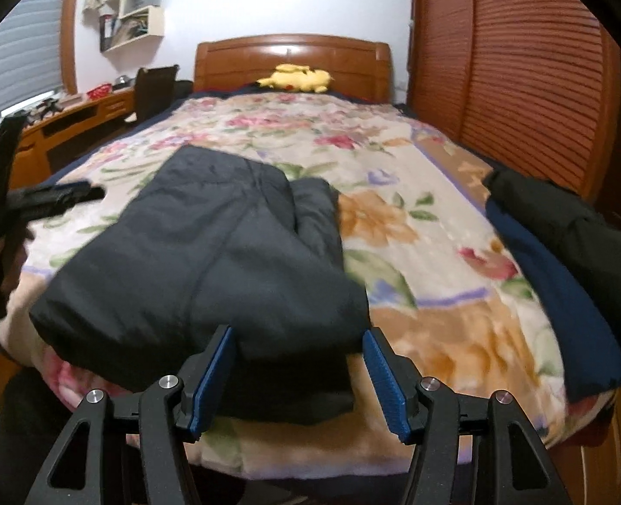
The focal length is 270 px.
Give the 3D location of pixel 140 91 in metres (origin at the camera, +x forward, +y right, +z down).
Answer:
(1.050, -0.921, -0.903)

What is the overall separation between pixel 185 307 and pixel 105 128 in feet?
6.507

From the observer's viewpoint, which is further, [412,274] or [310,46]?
[310,46]

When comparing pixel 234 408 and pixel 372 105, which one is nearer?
pixel 234 408

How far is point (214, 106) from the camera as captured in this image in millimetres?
1370

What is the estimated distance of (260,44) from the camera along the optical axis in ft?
4.917

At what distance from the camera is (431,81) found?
3.695 ft

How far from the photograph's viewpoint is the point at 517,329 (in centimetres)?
19.3

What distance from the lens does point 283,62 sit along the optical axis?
155.8 centimetres

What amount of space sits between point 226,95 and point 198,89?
1.245ft

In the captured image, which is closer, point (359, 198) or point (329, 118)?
point (359, 198)

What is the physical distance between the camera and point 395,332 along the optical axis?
0.689 ft

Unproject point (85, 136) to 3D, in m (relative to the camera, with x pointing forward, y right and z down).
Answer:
(1.131, -1.424, -0.770)

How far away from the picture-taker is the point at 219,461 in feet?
0.439

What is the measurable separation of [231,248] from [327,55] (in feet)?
6.496

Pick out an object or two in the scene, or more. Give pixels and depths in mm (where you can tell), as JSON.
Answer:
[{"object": "desk", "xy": [46, 126]}, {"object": "yellow plush toy", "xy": [298, 79], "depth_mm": 1457}, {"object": "wooden wardrobe", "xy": [523, 83]}, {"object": "dark grey padded jacket", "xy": [219, 252]}]

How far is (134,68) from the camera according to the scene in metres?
1.547

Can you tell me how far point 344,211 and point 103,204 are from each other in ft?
1.530
